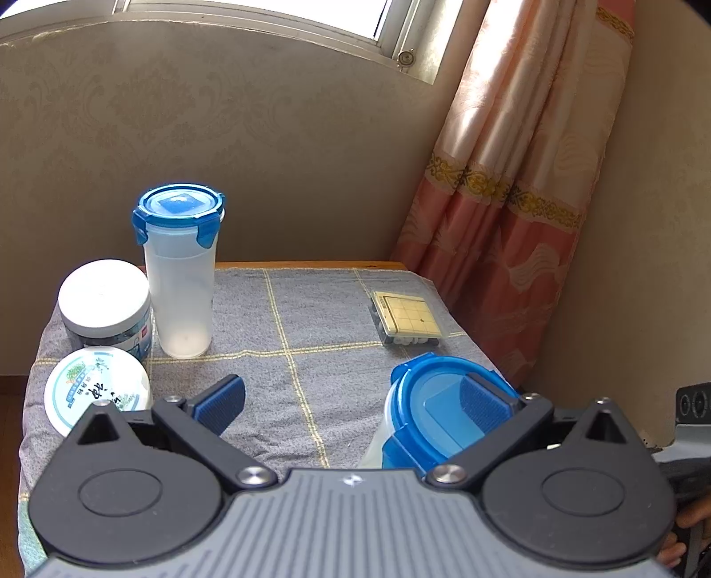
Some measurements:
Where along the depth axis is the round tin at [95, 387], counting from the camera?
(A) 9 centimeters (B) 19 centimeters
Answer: B
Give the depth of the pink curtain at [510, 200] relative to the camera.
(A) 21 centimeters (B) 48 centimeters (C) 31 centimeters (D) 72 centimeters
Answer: D
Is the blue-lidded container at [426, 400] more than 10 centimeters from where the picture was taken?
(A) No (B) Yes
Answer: B
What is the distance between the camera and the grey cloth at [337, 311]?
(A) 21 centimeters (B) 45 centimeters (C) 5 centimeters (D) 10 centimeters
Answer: B
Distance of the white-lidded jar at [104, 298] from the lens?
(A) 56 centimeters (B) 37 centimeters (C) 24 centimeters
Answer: C
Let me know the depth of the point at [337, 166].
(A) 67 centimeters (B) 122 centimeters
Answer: A
